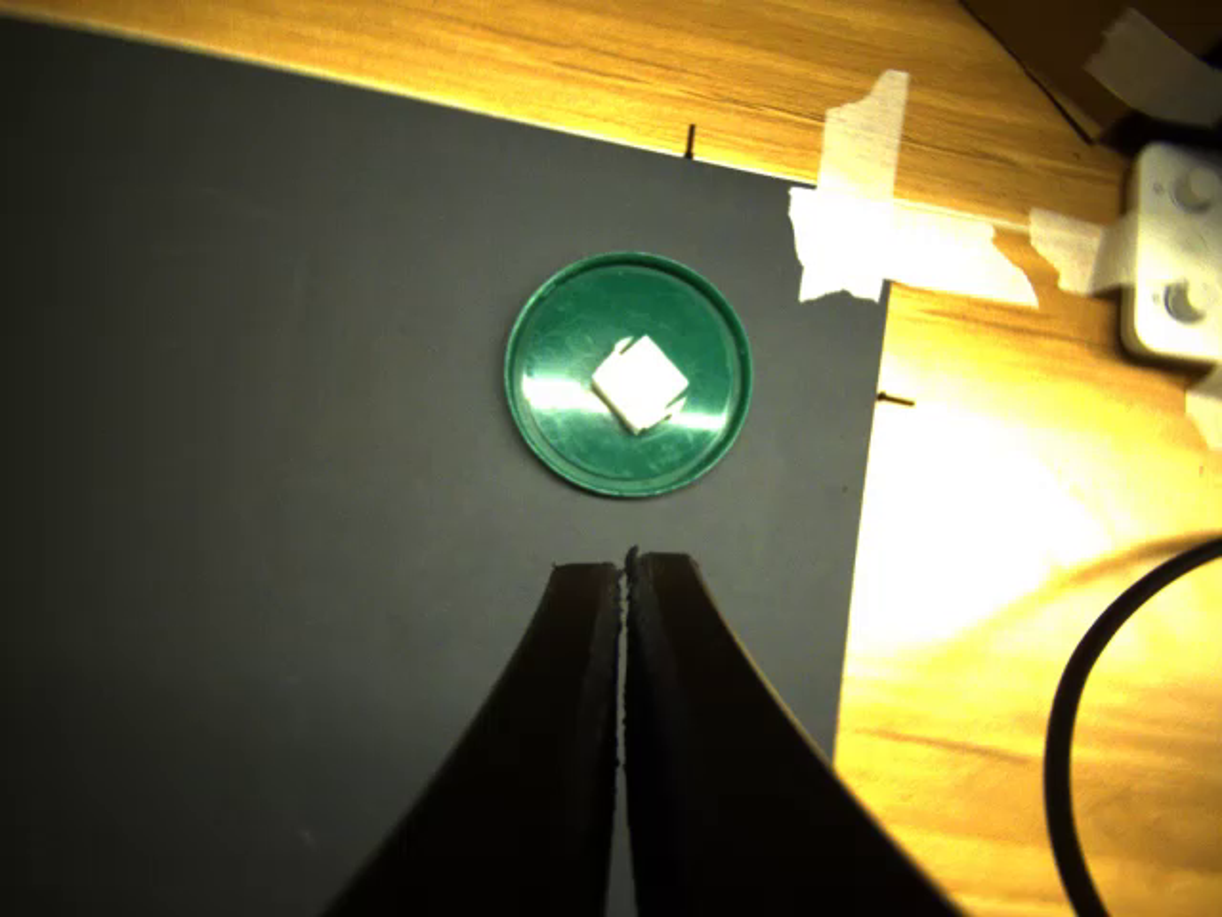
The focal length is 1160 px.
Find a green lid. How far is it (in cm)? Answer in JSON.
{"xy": [554, 362], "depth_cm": 31.7}
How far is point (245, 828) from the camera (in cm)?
29.2
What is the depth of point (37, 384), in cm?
30.1
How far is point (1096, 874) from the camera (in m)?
0.317
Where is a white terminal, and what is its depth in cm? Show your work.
Position in the image: (640, 381)
Edges: (612, 352), (668, 415)
Size in the image = sqrt((668 - 612)**2 + (415 - 352)**2) = 84 px
Real size ~ 2.3 cm
Depth = focal length * real size / size in the image = 1160 * 2.3 / 84 = 31.8 cm
